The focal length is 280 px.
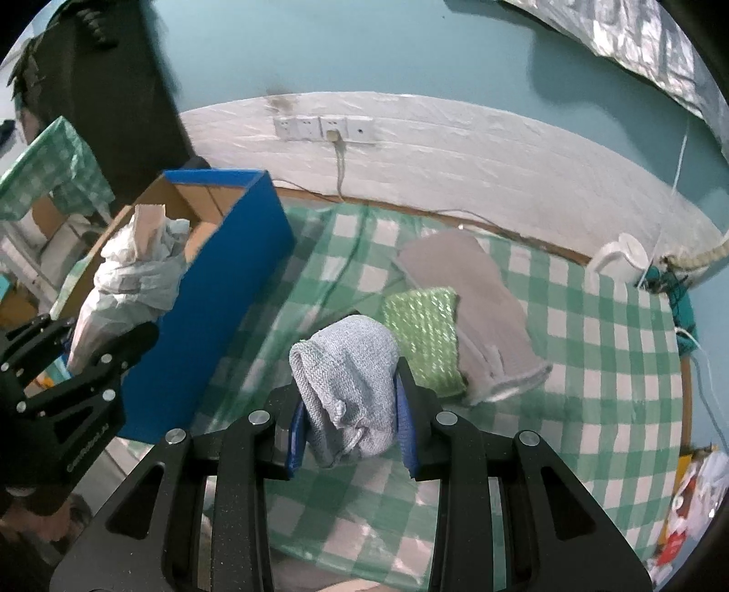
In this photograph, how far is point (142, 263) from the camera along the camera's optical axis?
12.3cm

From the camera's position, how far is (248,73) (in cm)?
62.2

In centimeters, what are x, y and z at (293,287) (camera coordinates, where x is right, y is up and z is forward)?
(-6.8, 0.9, 31.5)

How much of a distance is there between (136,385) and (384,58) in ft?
2.517

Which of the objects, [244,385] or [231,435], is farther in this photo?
[244,385]

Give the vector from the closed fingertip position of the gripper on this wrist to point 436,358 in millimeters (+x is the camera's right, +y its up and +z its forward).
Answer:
(75, -21, 118)

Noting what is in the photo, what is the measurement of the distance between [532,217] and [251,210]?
79.0 centimetres

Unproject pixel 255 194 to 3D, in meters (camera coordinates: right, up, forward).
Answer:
(-0.100, 0.103, 0.265)

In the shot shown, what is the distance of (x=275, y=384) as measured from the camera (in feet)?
0.838

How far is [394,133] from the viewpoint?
679 millimetres

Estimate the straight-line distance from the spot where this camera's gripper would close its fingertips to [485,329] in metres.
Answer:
0.159

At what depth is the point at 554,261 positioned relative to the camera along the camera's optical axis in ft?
0.976

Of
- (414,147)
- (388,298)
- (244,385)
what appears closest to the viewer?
(244,385)

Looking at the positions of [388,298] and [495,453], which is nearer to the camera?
[495,453]

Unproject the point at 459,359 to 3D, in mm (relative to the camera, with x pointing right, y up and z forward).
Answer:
(99, -59, 243)

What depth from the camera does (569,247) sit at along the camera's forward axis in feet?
2.314

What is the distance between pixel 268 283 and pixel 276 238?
54mm

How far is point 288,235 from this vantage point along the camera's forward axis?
1.144 ft

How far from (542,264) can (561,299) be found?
5.1cm

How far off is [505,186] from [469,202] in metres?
0.130

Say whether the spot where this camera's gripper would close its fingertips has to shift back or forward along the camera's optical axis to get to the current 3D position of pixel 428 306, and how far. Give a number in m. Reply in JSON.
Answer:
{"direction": "forward", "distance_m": 0.138}

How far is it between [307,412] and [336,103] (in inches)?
31.68

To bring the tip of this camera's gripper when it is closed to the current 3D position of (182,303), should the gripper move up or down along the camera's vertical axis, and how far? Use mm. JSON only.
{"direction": "up", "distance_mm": 29}

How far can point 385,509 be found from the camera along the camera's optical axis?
0.628 ft

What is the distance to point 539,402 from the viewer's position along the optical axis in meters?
0.236

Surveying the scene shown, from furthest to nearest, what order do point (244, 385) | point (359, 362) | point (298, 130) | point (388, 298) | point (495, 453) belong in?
point (298, 130) > point (388, 298) > point (244, 385) > point (359, 362) > point (495, 453)
